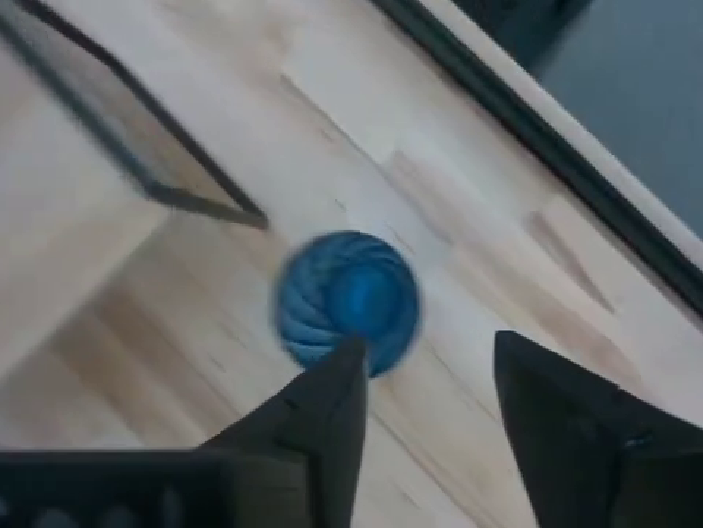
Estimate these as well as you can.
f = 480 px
How far away from the viewer does the surface at [182, 145] sit? (in millimetres) Just the number.
Answer: 413
How distant is the surface at [672, 245] from the surface at [428, 433]? (in millimetres) Just the number.
Answer: 245
For this image, determine the depth of the surface at [672, 245]. (in millimetres) Just the number.
Answer: 355
camera to the surface at [368, 206] distance pls
(in millimetres) Just the number.
Answer: 395
Would the surface at [554, 192] be more than 200 mm from the camera in this shot? True or false?
Answer: true
Determine whether the surface at [216, 244] is positioned at a distance of less than 710 mm from the camera. True or false?
Answer: true
